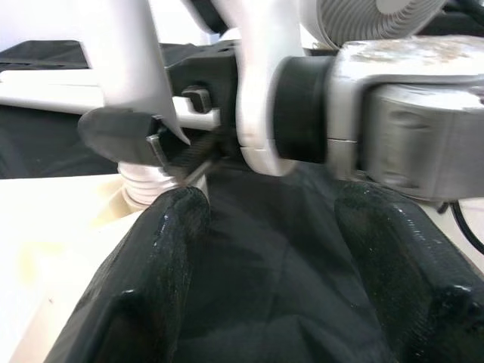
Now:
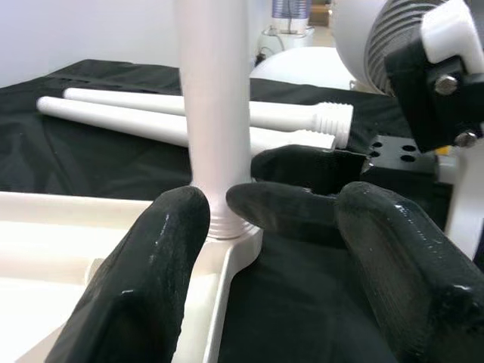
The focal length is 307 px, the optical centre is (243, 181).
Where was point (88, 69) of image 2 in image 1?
[28, 50]
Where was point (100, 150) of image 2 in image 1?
[41, 133]
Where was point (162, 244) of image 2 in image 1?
on the gripper
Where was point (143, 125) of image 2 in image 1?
[84, 102]
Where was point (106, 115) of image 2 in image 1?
[44, 95]
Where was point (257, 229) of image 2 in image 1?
hidden
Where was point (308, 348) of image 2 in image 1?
[253, 303]
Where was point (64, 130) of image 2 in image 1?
[2, 115]
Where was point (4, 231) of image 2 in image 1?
out of view
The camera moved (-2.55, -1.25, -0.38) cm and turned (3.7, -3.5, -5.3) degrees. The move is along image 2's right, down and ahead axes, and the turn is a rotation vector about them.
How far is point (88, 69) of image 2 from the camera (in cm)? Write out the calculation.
Match in image 1: (28, 50)
Lens distortion: small
Corrected for the turn = (28, 50) rotated by (-3.7, 3.5, 5.3) degrees = (71, 60)
Disparity in x = 71 - 88 = -17 px
Pixels from centre = 71 - 243 = -172 px
Depth = (focal length * move right - pixels from centre * move ahead) / disparity = (307 * (-2.55) - (-172) * (-0.38)) / (-17) = (-782.85 - 65.36) / (-17) = -848.21 / (-17) = 49.9 cm
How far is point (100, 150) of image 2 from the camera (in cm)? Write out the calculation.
Match in image 1: (41, 133)
Lens distortion: small
Corrected for the turn = (41, 133) rotated by (-3.7, 3.5, 5.3) degrees = (73, 138)
Disparity in x = 73 - 100 = -27 px
Pixels from centre = 73 - 243 = -170 px
Depth = (focal length * move right - pixels from centre * move ahead) / disparity = (307 * (-2.55) - (-170) * (-0.38)) / (-27) = (-782.85 - 64.6) / (-27) = -847.45 / (-27) = 31.4 cm
